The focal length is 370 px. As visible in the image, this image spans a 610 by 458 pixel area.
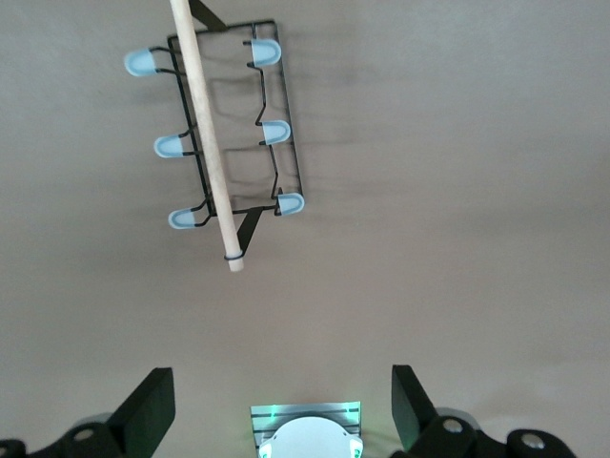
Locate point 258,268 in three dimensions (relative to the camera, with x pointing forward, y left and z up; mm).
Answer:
(550, 73, -53)

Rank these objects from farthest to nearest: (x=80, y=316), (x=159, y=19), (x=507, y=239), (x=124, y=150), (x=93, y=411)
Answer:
1. (x=93, y=411)
2. (x=80, y=316)
3. (x=507, y=239)
4. (x=124, y=150)
5. (x=159, y=19)

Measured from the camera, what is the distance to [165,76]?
45.8 cm

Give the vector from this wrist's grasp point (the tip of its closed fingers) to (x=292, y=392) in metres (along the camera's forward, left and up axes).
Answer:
(0.470, 0.017, -0.212)

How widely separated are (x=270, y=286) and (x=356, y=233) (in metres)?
0.15

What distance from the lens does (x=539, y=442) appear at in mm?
93

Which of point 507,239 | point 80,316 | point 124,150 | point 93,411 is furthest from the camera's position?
point 93,411

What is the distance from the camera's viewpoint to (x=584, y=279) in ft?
1.84

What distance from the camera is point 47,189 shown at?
50.5 centimetres

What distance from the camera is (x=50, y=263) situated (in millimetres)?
544

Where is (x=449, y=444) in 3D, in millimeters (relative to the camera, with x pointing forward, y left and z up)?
(96, -37, -55)

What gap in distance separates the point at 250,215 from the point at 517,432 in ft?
1.40

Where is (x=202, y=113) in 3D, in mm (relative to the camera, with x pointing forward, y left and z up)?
(305, 87, 100)

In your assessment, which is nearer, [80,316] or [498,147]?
[498,147]

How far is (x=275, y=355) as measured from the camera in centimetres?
60.6

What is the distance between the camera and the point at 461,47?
447 mm

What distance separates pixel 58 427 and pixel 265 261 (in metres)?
0.51

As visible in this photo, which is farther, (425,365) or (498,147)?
(425,365)

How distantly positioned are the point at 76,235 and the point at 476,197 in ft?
1.88

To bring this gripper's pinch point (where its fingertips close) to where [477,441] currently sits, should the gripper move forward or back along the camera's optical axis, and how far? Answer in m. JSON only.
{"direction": "back", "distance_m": 0.065}

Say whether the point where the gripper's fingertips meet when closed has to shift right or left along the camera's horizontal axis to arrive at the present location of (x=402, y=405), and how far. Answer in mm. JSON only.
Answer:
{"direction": "right", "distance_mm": 44}

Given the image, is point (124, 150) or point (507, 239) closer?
point (124, 150)

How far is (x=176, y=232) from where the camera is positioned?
1.737ft

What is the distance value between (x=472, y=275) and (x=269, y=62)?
42.6cm

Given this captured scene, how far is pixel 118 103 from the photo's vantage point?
1.535 feet

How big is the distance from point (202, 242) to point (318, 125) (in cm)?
23.4

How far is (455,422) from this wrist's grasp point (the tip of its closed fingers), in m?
0.08
